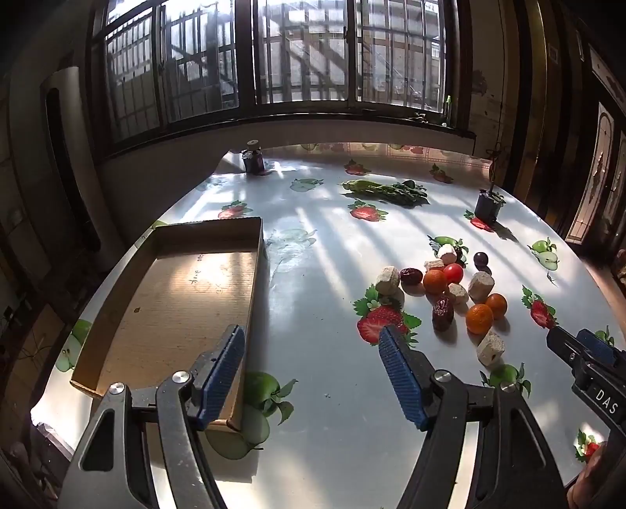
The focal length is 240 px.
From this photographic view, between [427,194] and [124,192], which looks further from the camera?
[124,192]

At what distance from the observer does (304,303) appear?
0.916 feet

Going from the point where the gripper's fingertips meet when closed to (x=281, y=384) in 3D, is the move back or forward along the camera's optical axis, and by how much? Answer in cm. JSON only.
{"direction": "forward", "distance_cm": 7.1}

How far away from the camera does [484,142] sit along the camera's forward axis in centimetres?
106.9

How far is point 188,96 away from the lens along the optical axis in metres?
1.170

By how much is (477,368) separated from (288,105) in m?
1.478

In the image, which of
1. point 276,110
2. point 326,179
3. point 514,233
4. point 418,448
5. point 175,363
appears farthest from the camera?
point 276,110

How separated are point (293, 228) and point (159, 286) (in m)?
0.236

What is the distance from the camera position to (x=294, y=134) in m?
1.176

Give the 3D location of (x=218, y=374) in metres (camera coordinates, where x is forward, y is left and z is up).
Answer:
(0.078, 0.035, -0.041)

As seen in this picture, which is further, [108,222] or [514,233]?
[108,222]

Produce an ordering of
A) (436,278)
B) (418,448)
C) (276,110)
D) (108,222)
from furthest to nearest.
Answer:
1. (108,222)
2. (276,110)
3. (436,278)
4. (418,448)

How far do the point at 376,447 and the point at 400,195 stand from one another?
0.455 metres

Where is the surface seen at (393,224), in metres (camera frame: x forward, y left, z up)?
(0.408, -0.144, 0.069)

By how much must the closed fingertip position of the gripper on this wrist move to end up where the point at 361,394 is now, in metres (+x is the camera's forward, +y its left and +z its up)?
(0.061, -0.044, -0.083)

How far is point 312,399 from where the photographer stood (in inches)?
7.45

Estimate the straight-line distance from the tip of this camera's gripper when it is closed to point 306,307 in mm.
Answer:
144

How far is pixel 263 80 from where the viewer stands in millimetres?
1109

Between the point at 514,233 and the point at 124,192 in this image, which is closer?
the point at 514,233

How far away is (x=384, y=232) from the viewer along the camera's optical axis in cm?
38.9

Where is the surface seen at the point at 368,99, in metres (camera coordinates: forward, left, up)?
(1.141, -0.330, 0.959)

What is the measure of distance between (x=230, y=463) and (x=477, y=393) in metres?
0.189

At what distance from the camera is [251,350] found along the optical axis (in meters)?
0.230

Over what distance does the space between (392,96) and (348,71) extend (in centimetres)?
29.7

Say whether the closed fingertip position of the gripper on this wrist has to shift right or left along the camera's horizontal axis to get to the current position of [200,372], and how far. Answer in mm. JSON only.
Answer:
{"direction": "left", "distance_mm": 41}

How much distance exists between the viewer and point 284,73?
1.080 metres

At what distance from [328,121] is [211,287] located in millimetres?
1163
